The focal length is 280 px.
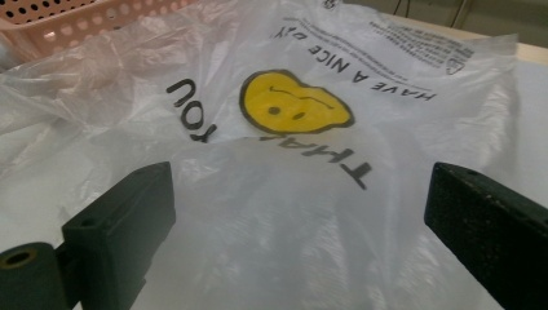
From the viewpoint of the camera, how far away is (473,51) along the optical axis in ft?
0.90

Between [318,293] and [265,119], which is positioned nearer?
[318,293]

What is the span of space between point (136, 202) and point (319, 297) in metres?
0.13

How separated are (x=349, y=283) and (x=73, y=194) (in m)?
0.21

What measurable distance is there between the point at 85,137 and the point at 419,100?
315mm

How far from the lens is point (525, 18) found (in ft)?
3.75

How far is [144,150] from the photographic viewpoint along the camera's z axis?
0.800 ft

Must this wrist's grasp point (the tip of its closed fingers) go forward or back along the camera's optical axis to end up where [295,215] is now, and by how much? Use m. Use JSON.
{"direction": "forward", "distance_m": 0.074}

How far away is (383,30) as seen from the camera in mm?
306

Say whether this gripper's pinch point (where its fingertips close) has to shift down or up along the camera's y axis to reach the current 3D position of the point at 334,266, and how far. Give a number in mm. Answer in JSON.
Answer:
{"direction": "down", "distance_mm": 61}

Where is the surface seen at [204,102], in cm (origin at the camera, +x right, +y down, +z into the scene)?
(-6.8, -5.1, 27.7)

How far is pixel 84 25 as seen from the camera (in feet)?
0.88

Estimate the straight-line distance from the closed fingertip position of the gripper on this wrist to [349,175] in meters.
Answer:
0.10

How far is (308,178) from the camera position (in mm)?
202

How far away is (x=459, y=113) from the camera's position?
0.851 feet

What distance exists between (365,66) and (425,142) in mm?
116

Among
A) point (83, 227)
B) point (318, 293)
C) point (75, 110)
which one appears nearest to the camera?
point (83, 227)

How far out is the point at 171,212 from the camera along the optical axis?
0.09 metres

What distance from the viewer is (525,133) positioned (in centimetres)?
24.0

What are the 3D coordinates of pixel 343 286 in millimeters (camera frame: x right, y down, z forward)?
(40, 76, 163)

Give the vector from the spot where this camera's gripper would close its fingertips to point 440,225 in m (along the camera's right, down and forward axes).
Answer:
(0.041, 0.015, -0.028)

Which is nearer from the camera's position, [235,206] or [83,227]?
[83,227]

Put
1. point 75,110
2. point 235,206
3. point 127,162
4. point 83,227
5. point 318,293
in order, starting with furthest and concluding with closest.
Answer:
1. point 75,110
2. point 127,162
3. point 235,206
4. point 318,293
5. point 83,227

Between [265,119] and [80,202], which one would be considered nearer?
[80,202]

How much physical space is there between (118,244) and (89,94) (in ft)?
0.91

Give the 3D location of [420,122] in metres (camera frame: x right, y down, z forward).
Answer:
(0.132, -0.029, 0.252)

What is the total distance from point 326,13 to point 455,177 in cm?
30.5
